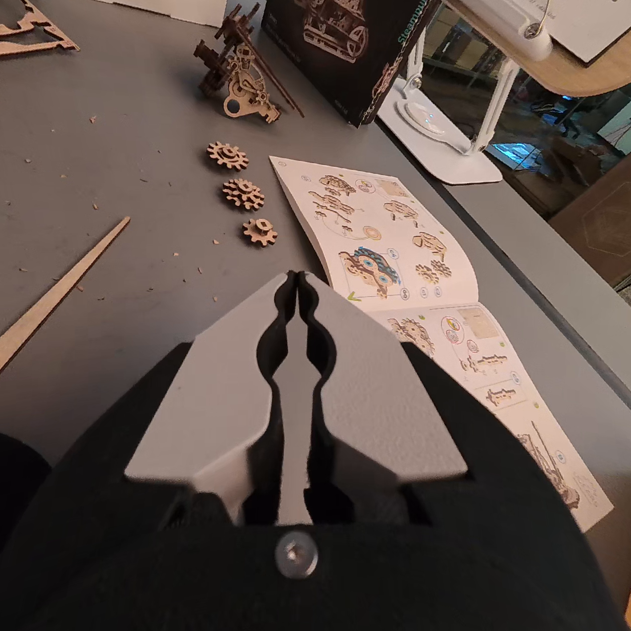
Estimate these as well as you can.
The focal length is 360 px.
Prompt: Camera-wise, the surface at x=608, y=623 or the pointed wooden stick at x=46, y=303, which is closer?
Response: It's the surface at x=608, y=623.

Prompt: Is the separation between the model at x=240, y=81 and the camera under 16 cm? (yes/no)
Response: No

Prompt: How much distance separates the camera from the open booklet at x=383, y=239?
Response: 27.0 cm from the camera.

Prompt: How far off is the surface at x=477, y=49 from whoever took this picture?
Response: About 363.1 cm.

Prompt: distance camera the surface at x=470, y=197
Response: Roughly 41.0 cm from the viewpoint.

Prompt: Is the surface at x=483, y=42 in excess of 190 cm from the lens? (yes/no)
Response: Yes

